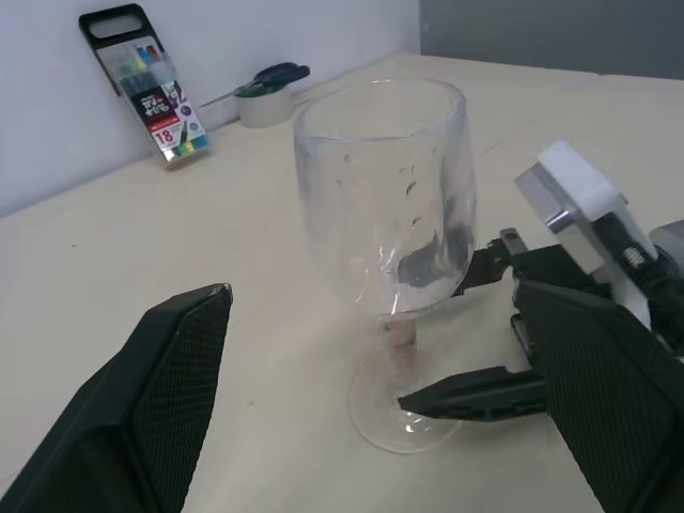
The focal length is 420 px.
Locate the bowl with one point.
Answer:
(385, 213)

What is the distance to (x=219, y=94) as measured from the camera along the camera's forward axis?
25.93 inches

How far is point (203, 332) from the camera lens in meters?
0.08

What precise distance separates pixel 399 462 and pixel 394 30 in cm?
85.5

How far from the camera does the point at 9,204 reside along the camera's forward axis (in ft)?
1.73

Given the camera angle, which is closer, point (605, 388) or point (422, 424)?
point (605, 388)

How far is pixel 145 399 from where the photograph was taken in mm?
60

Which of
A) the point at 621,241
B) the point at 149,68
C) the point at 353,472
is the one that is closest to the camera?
the point at 621,241

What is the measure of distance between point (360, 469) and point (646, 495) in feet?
0.60

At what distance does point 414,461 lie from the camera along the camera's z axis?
0.731ft

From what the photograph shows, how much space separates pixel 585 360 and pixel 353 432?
0.616 ft

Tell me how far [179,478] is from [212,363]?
0.074 ft

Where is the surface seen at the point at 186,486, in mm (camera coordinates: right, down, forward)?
(-28, 40, 74)

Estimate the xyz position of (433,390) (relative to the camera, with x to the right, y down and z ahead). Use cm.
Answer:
(4.4, 6.5, 20.9)

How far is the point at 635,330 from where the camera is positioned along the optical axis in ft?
0.23

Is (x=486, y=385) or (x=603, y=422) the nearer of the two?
(x=603, y=422)

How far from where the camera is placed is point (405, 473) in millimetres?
219

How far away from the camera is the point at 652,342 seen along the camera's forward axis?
0.07 m
